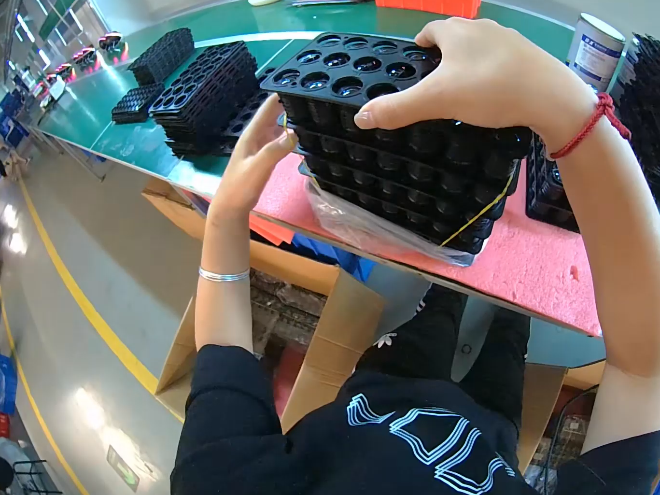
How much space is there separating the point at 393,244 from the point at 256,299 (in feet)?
2.75

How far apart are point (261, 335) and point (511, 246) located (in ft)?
2.95

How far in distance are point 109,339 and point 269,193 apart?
1353 mm

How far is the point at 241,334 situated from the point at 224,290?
0.178 feet

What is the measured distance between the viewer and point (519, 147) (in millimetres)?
142

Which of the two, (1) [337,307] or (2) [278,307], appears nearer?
(1) [337,307]

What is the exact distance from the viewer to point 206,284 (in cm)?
32.5

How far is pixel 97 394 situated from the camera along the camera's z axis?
1.09 meters

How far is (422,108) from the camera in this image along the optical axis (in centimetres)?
13.9

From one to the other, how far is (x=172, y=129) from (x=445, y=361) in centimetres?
71.3

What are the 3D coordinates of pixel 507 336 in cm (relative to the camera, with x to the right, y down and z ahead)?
(49.5, 25.7, 70.6)

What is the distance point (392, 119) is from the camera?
0.495ft

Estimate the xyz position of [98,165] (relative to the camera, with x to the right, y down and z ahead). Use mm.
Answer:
(-1781, -595, 1692)

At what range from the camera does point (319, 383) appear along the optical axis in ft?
2.34

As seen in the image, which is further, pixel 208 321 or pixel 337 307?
pixel 337 307

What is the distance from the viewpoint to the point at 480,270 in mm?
285

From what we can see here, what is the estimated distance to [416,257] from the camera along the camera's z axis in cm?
30.2

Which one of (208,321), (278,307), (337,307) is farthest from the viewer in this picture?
(278,307)

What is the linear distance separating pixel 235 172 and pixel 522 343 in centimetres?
81.9

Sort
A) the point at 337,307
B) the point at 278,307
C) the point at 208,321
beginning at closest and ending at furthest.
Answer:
the point at 208,321, the point at 337,307, the point at 278,307

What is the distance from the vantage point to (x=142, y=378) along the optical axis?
111.2 centimetres

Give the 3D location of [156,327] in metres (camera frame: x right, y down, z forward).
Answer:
(-1.079, 0.496, 1.568)
